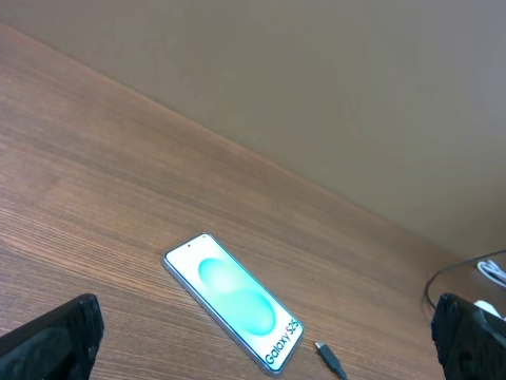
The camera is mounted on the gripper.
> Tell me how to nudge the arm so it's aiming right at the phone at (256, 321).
left 1.2cm; down 17.3cm
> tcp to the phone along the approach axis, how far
15.8cm
